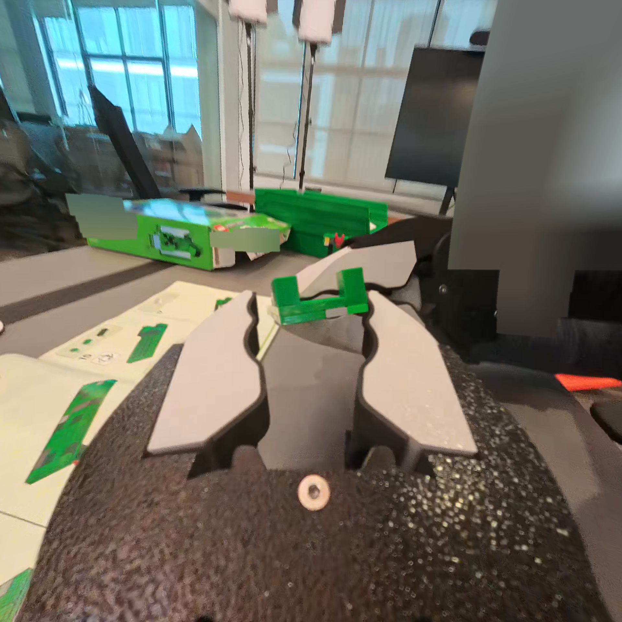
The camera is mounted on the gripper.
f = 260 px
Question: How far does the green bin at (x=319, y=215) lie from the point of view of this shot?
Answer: 56.6 cm

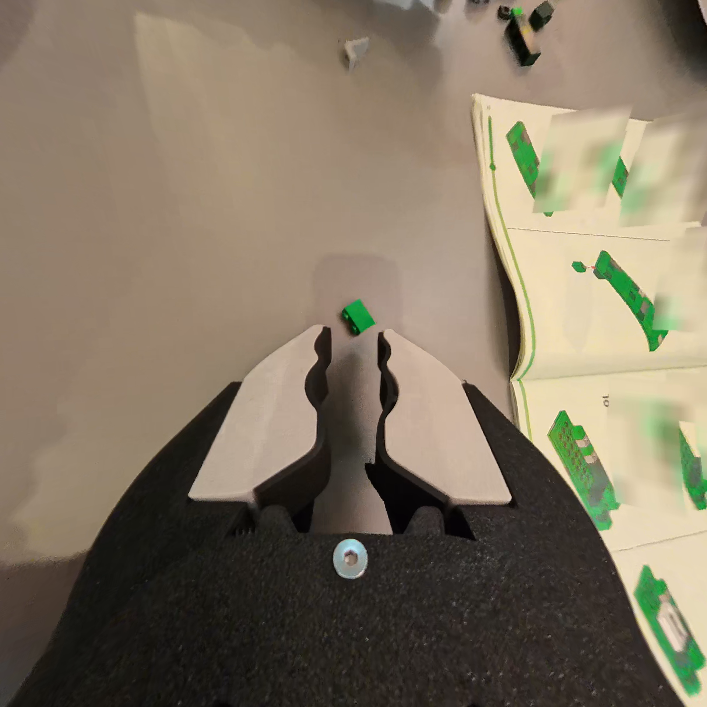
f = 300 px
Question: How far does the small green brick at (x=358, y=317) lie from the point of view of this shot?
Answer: 15.6 cm

